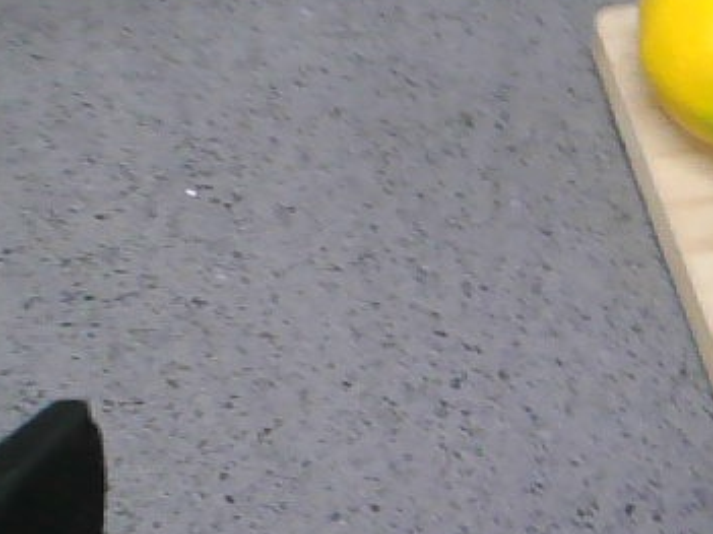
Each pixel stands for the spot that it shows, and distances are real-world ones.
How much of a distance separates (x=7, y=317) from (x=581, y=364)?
0.186 metres

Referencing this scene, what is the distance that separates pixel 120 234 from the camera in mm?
354

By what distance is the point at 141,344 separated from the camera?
0.328m

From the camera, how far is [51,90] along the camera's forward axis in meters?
0.400

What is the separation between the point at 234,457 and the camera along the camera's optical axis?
301mm

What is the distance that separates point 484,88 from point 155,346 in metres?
0.155

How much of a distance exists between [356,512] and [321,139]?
14.4 centimetres

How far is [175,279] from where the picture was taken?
0.341m

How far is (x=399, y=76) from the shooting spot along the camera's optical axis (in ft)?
1.268

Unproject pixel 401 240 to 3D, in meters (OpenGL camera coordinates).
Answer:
(0.015, 0.009, -0.341)

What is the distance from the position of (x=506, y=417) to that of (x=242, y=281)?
3.91 inches

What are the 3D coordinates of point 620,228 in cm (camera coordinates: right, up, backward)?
(9.0, 1.3, -33.4)

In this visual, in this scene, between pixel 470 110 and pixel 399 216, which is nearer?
pixel 399 216

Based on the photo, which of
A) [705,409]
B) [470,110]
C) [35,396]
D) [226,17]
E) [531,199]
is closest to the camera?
[705,409]

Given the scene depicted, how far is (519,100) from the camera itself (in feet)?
1.225

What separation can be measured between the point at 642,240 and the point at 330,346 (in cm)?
11.0

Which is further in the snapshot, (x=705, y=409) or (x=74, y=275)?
(x=74, y=275)

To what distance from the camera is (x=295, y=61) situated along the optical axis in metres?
0.397

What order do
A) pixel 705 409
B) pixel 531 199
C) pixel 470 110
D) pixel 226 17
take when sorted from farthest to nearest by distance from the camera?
pixel 226 17
pixel 470 110
pixel 531 199
pixel 705 409

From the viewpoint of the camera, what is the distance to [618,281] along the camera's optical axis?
1.057 ft

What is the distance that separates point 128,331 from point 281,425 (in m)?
0.062

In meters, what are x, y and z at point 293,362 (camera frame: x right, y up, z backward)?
(-0.019, -0.030, -0.318)

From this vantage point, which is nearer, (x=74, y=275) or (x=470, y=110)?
(x=74, y=275)
